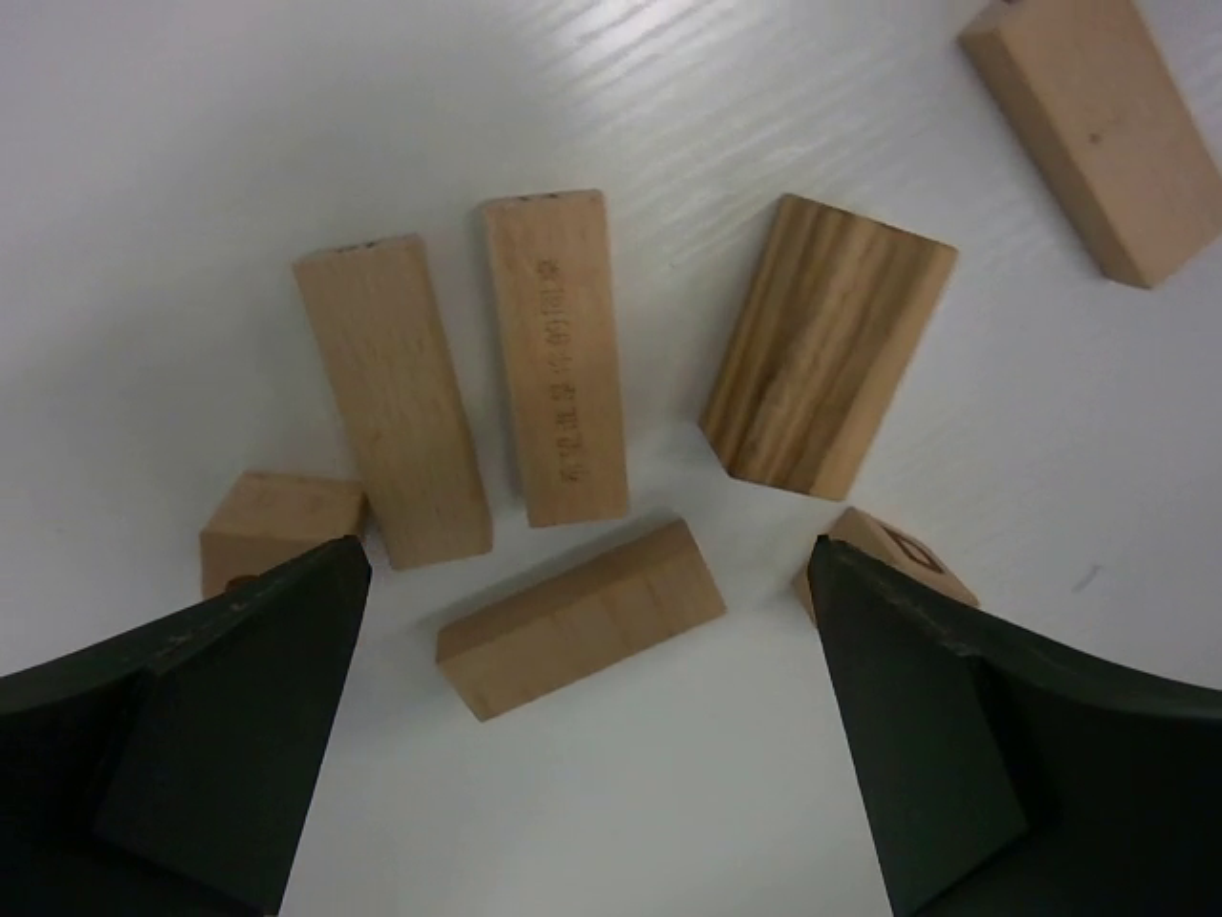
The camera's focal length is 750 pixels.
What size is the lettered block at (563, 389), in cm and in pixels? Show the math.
Real size ≈ 7.5 cm
Edges: (542, 196), (579, 521)
Apparent size = √((579 − 542)² + (521 − 196)²) = 327 px
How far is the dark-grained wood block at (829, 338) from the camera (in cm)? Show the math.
Real size ≈ 5.9 cm
Edges: (775, 486), (872, 221)
Apparent size = √((872 − 775)² + (486 − 221)²) = 282 px
Distance from the camera = focal length × real size ÷ apparent size = 750 × 5.9 ÷ 282 = 15.7 cm
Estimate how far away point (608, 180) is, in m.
0.162
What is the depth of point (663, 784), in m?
0.243
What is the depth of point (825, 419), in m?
0.162
